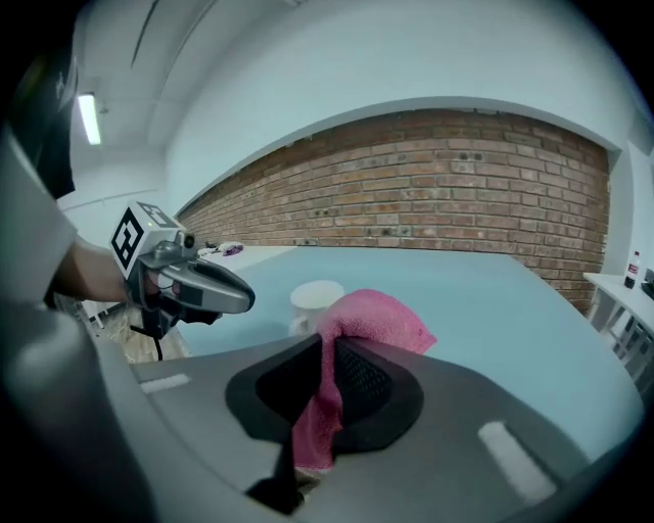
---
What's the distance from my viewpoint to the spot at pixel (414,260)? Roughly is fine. From the viewpoint of this photo, the spot at pixel (414,260) is 56 centimetres away.
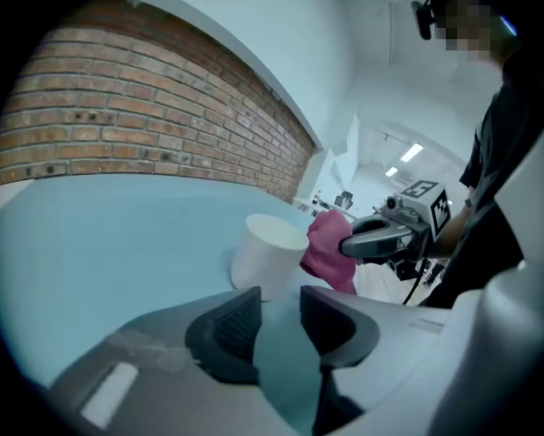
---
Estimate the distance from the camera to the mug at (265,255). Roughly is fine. Seen from the camera, the mug at (265,255) lies at a depth of 13 centimetres.
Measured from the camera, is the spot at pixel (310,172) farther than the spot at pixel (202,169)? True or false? true
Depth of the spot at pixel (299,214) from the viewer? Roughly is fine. From the viewpoint of this photo, the spot at pixel (299,214) is 68 centimetres away.
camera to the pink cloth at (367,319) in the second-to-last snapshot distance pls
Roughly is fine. Seen from the camera, the pink cloth at (367,319) in the second-to-last snapshot lies at a depth of 10 centimetres.
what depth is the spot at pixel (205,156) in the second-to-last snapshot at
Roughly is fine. Relative to the camera, the spot at pixel (205,156) in the second-to-last snapshot sits at a depth of 111 centimetres.
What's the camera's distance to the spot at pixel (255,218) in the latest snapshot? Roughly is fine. Looking through the camera, the spot at pixel (255,218) in the latest snapshot is about 16 centimetres away.
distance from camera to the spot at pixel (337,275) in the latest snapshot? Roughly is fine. As far as I can tell, the spot at pixel (337,275) in the latest snapshot is 17 centimetres from the camera.
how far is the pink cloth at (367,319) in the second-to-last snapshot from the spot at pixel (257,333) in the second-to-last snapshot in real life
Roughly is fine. The spot at pixel (257,333) in the second-to-last snapshot and the pink cloth at (367,319) in the second-to-last snapshot sit about 27 centimetres from each other.
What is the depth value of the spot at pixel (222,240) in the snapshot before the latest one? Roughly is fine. In camera coordinates, the spot at pixel (222,240) in the snapshot before the latest one has a depth of 158 centimetres.
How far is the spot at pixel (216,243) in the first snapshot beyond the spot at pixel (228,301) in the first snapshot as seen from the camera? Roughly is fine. The depth of the spot at pixel (216,243) in the first snapshot exceeds that of the spot at pixel (228,301) in the first snapshot by 155 centimetres.
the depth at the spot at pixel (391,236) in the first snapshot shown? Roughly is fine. From the lens, the spot at pixel (391,236) in the first snapshot shown is about 74 centimetres away.
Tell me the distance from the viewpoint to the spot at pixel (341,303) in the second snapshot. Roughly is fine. The estimated depth of the spot at pixel (341,303) in the second snapshot from the camera is 7 centimetres.
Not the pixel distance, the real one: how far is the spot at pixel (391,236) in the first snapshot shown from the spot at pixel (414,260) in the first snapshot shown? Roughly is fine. The 3D distance between the spot at pixel (391,236) in the first snapshot shown and the spot at pixel (414,260) in the first snapshot shown comes to 22 centimetres.
